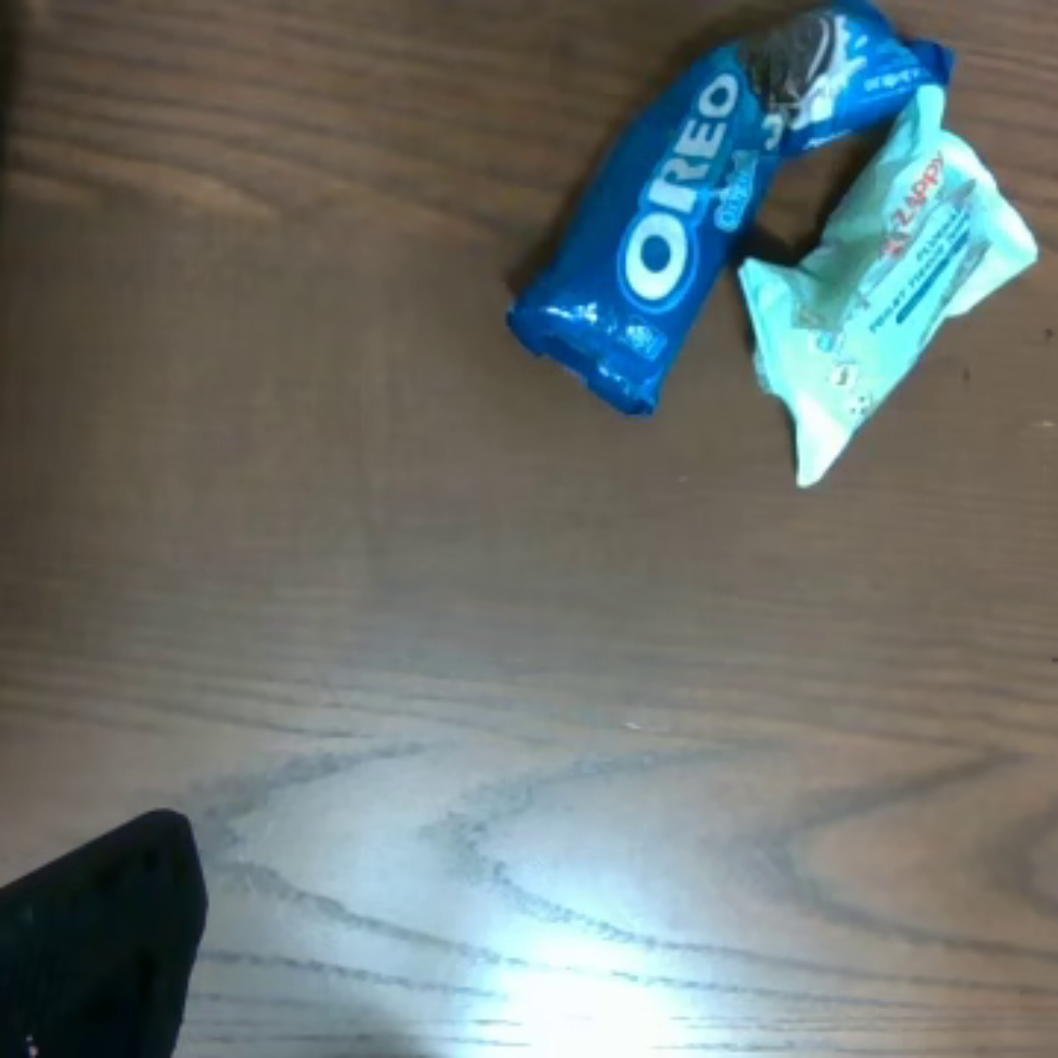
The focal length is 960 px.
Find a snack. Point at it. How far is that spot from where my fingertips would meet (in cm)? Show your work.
Where the fingertips would meet: at (642, 868), depth ≈ 9.5 cm
Snack: at (927, 239), depth ≈ 31.4 cm
Forward = object depth - fingertip depth = 31.4 - 9.5 = 21.9 cm
Right of the fingertips ≈ 9.1 cm
Down from the fingertips ≈ -13.0 cm
Distance = sqrt(forward^2 + right^2 + down^2) = sqrt(21.9^2 + 9.1^2 + (-13.0)^2) = 27.0 cm
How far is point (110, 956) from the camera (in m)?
0.084
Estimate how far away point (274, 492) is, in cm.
33.0
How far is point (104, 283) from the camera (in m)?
0.323
